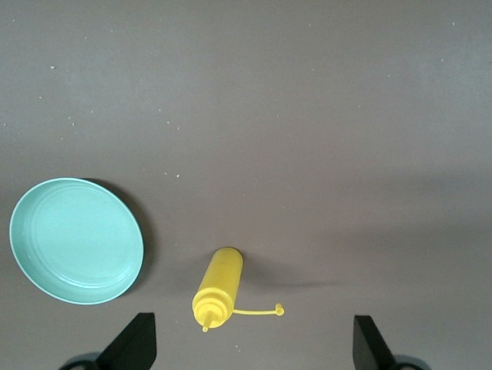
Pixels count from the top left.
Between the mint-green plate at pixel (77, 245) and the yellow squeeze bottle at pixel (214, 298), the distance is 28.0 cm.
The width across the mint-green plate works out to 19.8 cm.
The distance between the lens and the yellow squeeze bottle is 38.0 cm.
